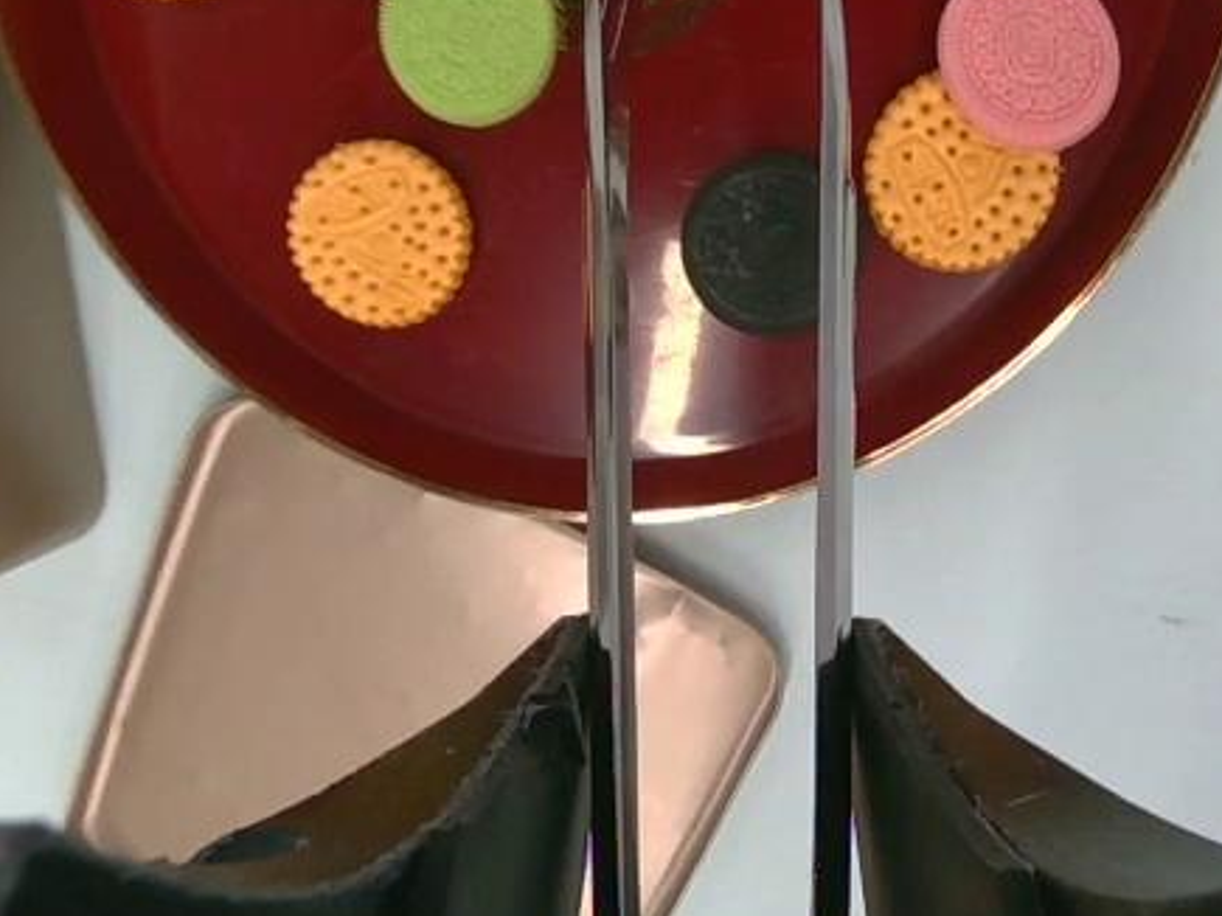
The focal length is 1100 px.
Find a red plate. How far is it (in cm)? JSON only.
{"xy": [189, 110], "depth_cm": 28.7}
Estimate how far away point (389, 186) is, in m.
0.278
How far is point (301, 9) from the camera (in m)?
0.278
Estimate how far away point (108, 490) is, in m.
0.324
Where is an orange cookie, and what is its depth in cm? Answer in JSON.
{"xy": [962, 200], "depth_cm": 26.7}
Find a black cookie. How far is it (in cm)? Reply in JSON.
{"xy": [751, 220], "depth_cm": 27.2}
